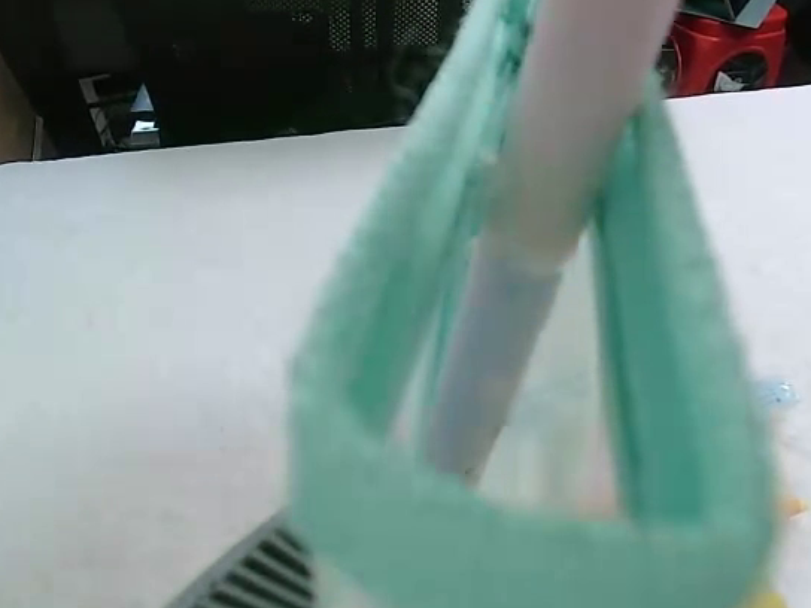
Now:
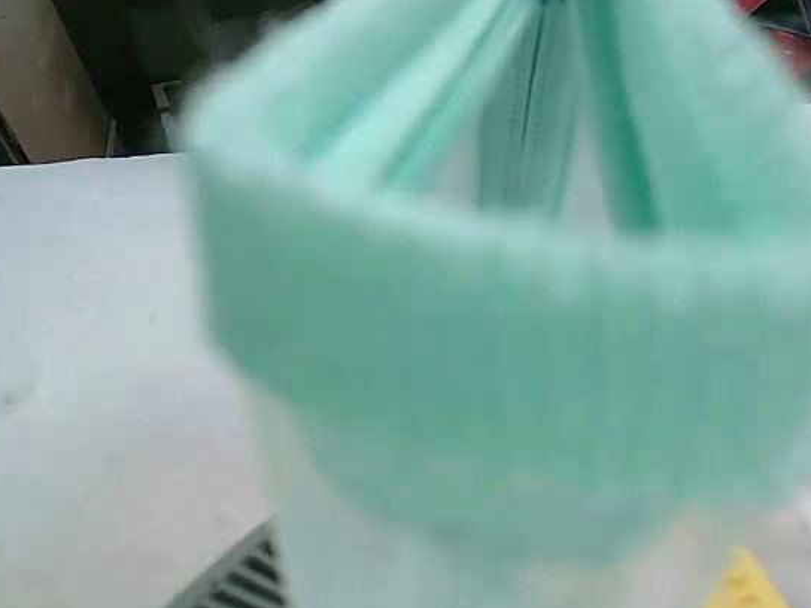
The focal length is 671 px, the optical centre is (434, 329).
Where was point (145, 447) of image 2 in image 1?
[96, 454]
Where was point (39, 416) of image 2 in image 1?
out of view
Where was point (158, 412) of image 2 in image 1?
[107, 418]
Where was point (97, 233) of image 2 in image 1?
[34, 240]
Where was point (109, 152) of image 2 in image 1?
[37, 149]
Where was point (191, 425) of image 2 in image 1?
[141, 429]
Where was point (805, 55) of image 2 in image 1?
[729, 42]
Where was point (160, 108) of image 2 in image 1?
[89, 103]
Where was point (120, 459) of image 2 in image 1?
[71, 467]
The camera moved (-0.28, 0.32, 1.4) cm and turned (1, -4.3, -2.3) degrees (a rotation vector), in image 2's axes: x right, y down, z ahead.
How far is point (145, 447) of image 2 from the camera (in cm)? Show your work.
Match in image 1: (96, 454)
Lens distortion: small
Corrected for the turn = (96, 454) rotated by (-1, 4.3, 2.3) degrees = (151, 449)
Shift in x = 151 − 145 = 6 px, too small to triangulate
Depth ≈ 28.6 cm
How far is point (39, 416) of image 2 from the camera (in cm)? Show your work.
Match in image 1: out of view, so can't triangulate
Depth ≈ 29.9 cm
